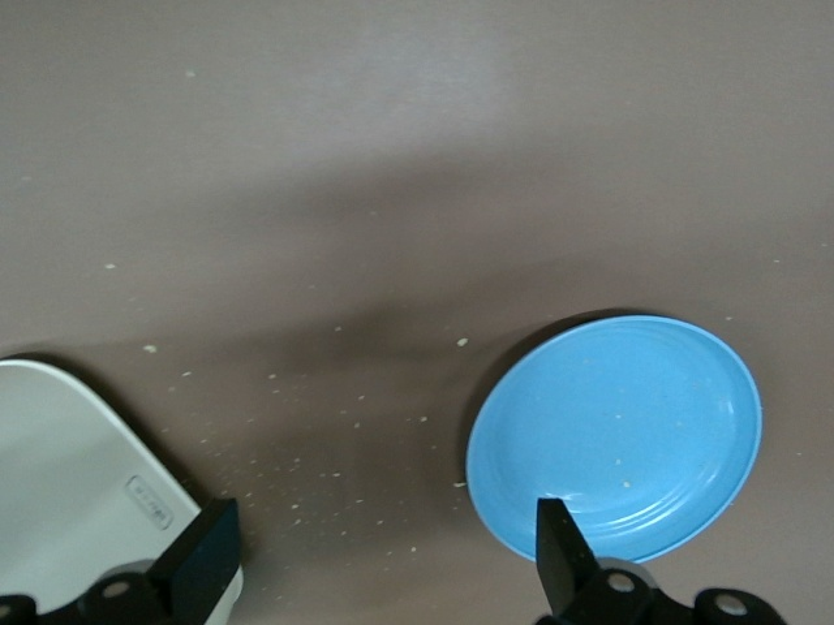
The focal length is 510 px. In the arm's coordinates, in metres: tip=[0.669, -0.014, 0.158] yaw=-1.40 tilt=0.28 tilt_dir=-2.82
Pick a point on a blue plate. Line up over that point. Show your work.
Blue plate: at (615, 436)
Going straight down, the gripper lands at: (392, 321)
Error right in the image ~ 0.153 m
Error up in the image ~ -0.089 m
Image right, in the arm's axes = (cos(yaw), sin(yaw)) = (cos(-1.40), sin(-1.40)) = (0.170, -0.985)
Image up, in the arm's axes = (-sin(yaw), cos(yaw)) = (0.985, 0.170)
Move = error right * image right + error up * image up = 0.153 * (0.170, -0.985) + (-0.089) * (0.985, 0.170) = (-0.062, -0.166) m
New position = tip + move = (0.669, -0.014) + (-0.062, -0.166) = (0.607, -0.180) m
Distance to move = sqrt((-0.062)**2 + (-0.166)**2) = 0.177 m
Lined up already (within 0.02 m)? 0.177 >= 0.02, so no
